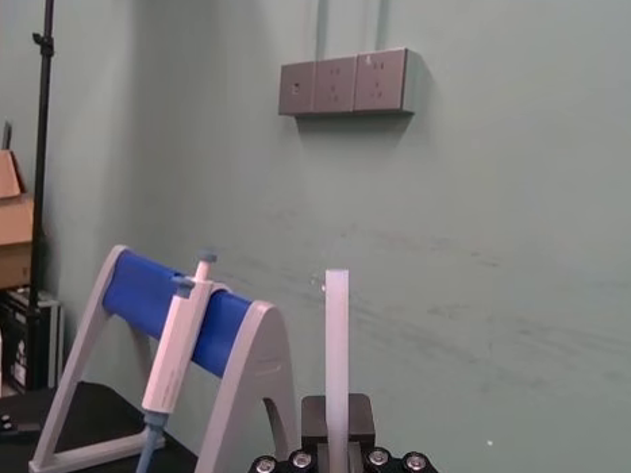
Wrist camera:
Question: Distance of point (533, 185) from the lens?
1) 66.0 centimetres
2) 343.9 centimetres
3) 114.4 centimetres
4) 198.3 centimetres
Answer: 1

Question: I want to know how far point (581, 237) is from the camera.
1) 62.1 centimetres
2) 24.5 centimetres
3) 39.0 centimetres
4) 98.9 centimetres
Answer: 1

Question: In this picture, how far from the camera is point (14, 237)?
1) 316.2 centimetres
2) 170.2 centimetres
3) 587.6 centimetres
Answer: 2

